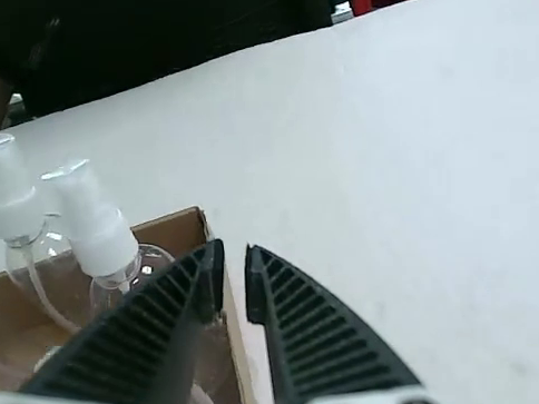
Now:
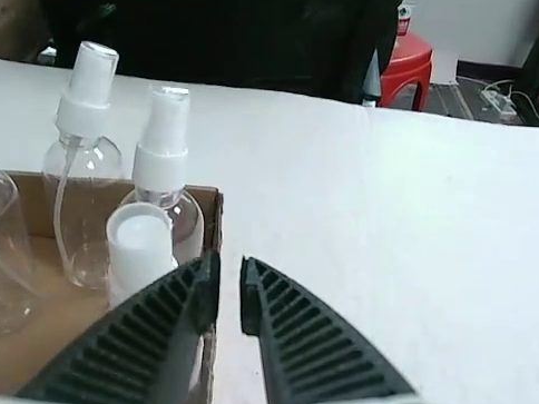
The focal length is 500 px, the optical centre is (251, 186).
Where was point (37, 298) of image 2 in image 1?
hidden
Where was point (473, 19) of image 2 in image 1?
out of view
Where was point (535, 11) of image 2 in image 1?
out of view
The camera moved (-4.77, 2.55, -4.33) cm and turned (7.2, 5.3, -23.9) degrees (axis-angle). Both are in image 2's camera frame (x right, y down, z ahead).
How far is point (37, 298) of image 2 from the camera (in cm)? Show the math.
Same point in image 1: hidden, so can't triangulate
Depth ≈ 30.7 cm
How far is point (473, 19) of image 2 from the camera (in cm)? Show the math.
Same point in image 1: out of view, so can't triangulate
Depth ≈ 196.5 cm
